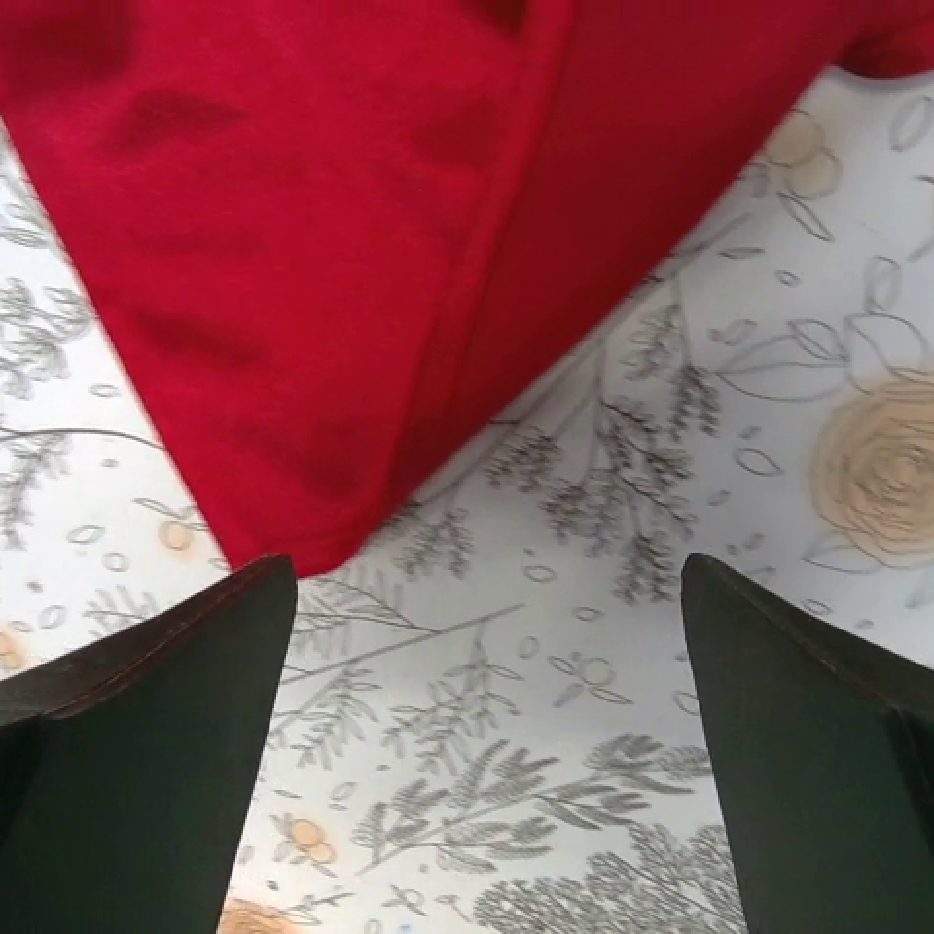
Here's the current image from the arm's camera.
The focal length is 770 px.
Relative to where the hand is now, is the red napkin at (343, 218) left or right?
Left, that's it.
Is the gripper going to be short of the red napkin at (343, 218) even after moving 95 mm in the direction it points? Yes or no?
no
